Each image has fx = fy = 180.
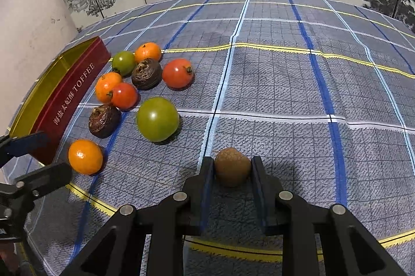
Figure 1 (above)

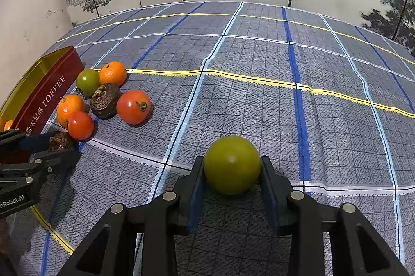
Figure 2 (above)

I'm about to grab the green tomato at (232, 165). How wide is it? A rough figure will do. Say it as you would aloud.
Three centimetres
